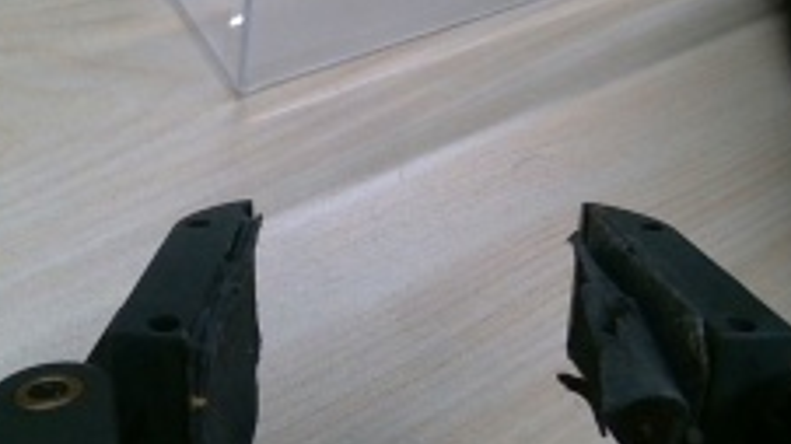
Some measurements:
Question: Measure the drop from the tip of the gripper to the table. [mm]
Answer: 44

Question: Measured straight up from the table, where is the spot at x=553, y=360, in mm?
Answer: 0

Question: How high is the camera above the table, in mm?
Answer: 141

